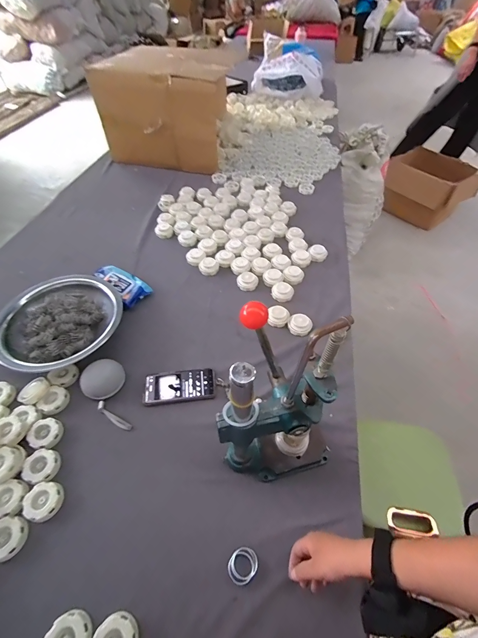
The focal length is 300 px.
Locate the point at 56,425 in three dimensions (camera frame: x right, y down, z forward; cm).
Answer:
(-45.5, 26.4, 74.3)

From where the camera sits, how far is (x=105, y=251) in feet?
4.268

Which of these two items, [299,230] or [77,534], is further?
[299,230]

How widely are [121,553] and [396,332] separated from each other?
70.54 inches

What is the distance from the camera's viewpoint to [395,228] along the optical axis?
246.0cm

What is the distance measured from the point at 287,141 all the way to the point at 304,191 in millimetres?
546

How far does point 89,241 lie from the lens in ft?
4.312

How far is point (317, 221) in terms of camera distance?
1.223 m

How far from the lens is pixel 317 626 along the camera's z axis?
1.541 feet

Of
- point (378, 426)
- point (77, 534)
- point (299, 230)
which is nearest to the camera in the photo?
point (77, 534)

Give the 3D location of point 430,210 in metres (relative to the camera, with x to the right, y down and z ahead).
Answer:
(1.529, -0.866, 2.380)

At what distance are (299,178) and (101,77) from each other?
95.5 centimetres

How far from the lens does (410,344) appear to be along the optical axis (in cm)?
181.2

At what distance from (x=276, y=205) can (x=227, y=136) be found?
31.95 inches

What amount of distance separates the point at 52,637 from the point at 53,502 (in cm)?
21.6

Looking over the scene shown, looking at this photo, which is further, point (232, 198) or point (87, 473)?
point (232, 198)

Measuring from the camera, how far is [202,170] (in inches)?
59.17

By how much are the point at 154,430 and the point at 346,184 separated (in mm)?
1991

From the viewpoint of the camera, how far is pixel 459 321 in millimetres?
1851

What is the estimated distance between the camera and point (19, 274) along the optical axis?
1.153 m

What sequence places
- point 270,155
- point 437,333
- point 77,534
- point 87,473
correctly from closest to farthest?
point 77,534, point 87,473, point 270,155, point 437,333

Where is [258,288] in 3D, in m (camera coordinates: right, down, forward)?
(0.064, -0.098, 0.969)

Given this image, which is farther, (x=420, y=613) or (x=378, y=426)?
(x=378, y=426)
